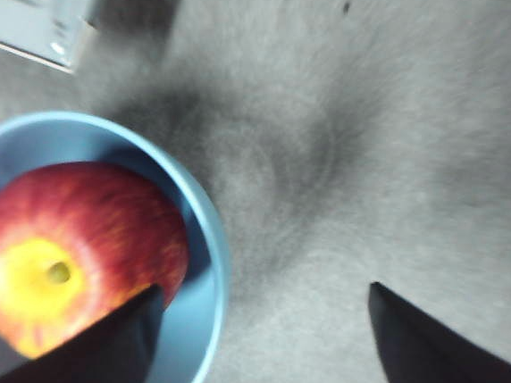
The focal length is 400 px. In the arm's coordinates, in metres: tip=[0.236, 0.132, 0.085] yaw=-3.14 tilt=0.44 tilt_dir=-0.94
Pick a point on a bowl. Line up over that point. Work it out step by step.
Bowl: pixel (36, 140)
Spot straight below the gripper: (300, 263)
Offset right in the picture ≈ -0.095 m
Offset up in the picture ≈ 0.050 m
Picture right, in the arm's axes = (cos(yaw), sin(yaw)) = (cos(-3.14), sin(-3.14)) = (-1.000, -0.002)
Picture up, in the arm's axes = (-sin(yaw), cos(yaw)) = (0.002, -1.000)
Move = offset right × picture right + offset up × picture up = -0.095 × (-1.000, -0.002) + 0.050 × (0.002, -1.000) = (0.095, -0.050) m
Target = tip + move = (0.236, 0.132) + (0.095, -0.050) = (0.331, 0.082) m
Distance to move = √(0.095² + (-0.050)²) = 0.107 m
Lined up already (within 0.02 m)? 0.107 ≥ 0.02, so no
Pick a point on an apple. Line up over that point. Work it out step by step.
Apple: pixel (75, 237)
Spot straight below the gripper: (300, 263)
Offset right in the picture ≈ -0.059 m
Offset up in the picture ≈ 0.017 m
Picture right, in the arm's axes = (cos(yaw), sin(yaw)) = (cos(-3.14), sin(-3.14)) = (-1.000, -0.002)
Picture up, in the arm's axes = (-sin(yaw), cos(yaw)) = (0.002, -1.000)
Move = offset right × picture right + offset up × picture up = -0.059 × (-1.000, -0.002) + 0.017 × (0.002, -1.000) = (0.059, -0.017) m
Target = tip + move = (0.236, 0.132) + (0.059, -0.017) = (0.295, 0.115) m
Distance to move = √(0.059² + (-0.017)²) = 0.061 m
Lined up already (within 0.02 m)? 0.061 ≥ 0.02, so no
